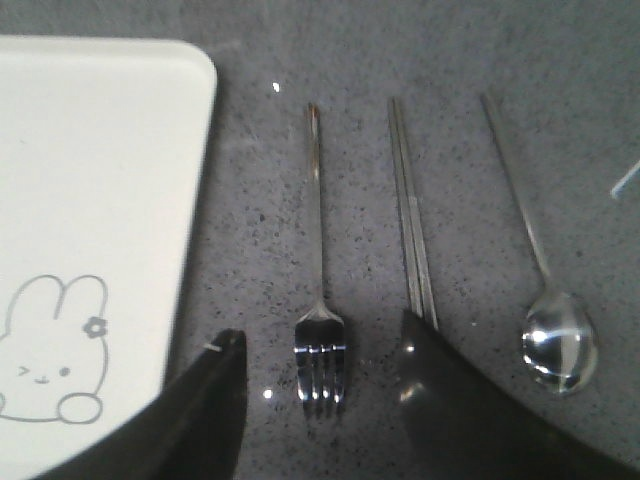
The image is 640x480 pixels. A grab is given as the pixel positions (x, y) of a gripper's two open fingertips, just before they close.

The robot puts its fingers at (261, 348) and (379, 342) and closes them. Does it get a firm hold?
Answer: Yes

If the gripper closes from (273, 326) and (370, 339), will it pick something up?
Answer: Yes

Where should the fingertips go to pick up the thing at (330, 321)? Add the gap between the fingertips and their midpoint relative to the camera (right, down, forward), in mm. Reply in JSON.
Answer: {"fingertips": [[260, 342], [380, 347]], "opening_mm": 59, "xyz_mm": [2, 57, 242]}

